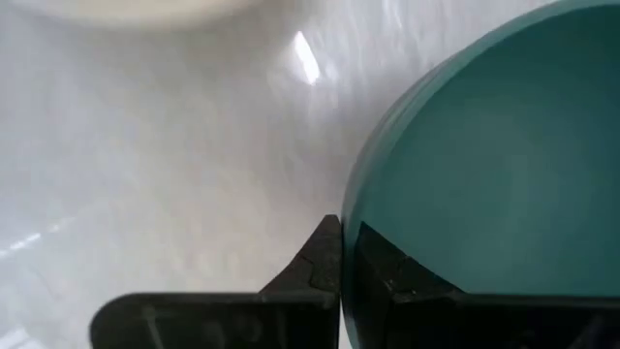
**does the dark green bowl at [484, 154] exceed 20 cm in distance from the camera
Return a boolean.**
False

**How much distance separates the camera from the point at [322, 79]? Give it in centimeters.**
17.4

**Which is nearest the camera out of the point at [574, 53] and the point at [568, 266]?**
point at [574, 53]

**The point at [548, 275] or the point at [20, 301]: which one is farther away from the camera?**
point at [20, 301]

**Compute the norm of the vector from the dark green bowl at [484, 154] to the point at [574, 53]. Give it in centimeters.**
4.6

